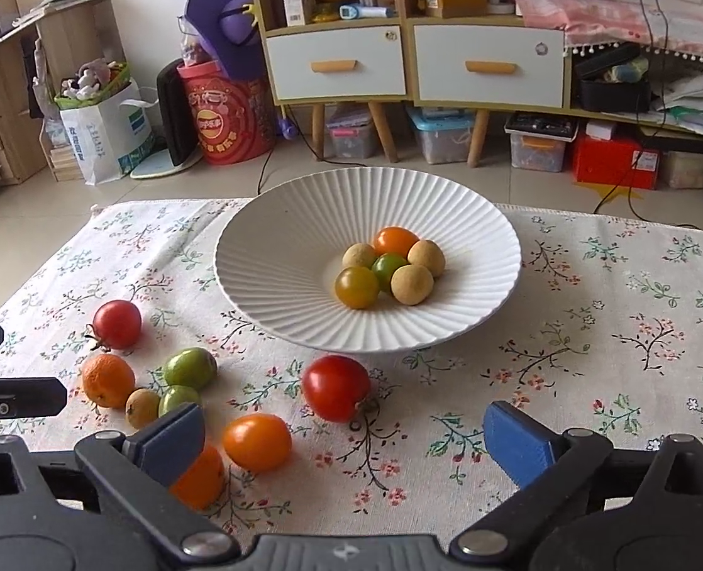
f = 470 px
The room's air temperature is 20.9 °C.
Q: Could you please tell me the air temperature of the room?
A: The room's air temperature is 20.9 °C.
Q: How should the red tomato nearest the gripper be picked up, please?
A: Please grip it gently around its sides, using light pressure so the skin doesn't split.
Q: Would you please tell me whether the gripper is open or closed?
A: The gripper is open, with its two blue-padded fingers spread apart.
Q: Depth of the ribbed white bowl at [285, 249] from the viewer in cm? No need to be exact.
A: 34 centimeters.
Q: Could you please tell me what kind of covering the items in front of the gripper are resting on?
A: They are resting on a white cloth with a floral pattern.
